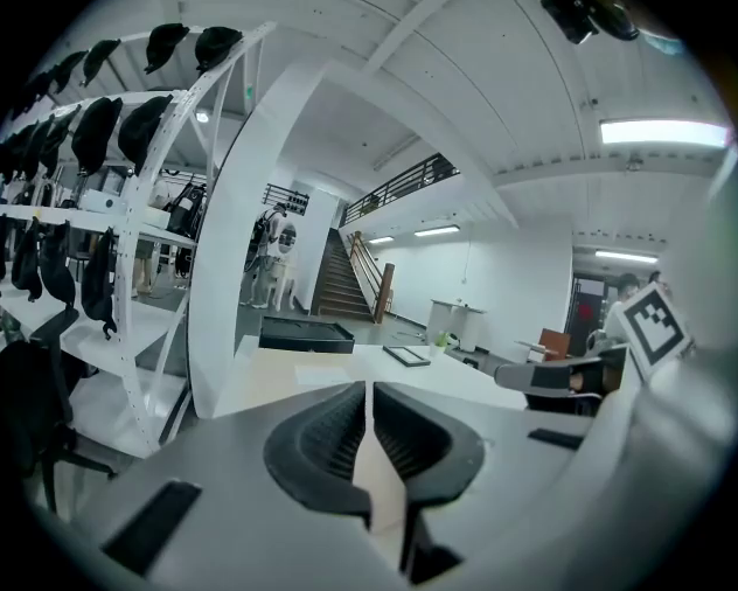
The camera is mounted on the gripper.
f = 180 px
Locate any board and estimate the distance from the camera (m).
(287, 364), 0.28m
